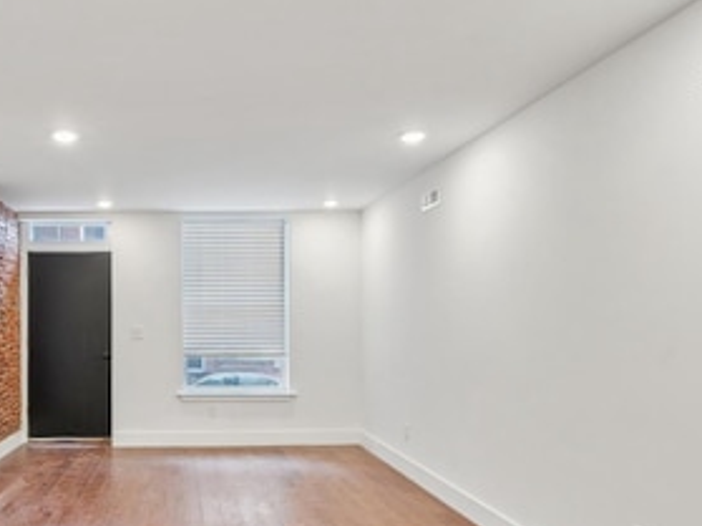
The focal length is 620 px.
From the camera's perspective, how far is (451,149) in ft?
14.7

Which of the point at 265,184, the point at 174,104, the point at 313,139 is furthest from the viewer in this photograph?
the point at 265,184

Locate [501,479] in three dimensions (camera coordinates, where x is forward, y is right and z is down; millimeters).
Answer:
(3738, 810, 1262)

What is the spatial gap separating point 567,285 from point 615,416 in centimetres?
66

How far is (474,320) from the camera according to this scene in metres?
4.15

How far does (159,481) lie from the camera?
14.6ft

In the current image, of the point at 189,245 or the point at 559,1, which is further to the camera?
the point at 189,245

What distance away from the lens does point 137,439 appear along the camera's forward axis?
18.7 feet

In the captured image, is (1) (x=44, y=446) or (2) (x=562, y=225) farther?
(1) (x=44, y=446)

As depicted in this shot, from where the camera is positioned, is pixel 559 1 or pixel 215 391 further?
pixel 215 391

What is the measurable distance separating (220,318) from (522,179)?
3451 mm

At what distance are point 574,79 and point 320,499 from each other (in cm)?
291

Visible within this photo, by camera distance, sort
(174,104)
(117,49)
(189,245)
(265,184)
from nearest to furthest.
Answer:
(117,49)
(174,104)
(265,184)
(189,245)

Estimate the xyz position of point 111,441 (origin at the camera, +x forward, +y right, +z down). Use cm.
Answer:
(572, -242, 180)

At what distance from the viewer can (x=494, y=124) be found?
3.98 m

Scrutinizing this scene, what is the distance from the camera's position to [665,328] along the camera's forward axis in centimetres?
269

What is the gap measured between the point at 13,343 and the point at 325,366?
3127mm

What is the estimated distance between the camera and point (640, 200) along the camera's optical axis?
2869 millimetres

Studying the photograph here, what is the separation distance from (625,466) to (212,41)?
242cm

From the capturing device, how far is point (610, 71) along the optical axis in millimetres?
3092

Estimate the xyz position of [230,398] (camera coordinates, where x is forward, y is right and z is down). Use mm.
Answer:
(6039, -1254, 1381)

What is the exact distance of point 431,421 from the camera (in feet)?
15.5

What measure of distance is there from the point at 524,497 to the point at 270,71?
255 cm
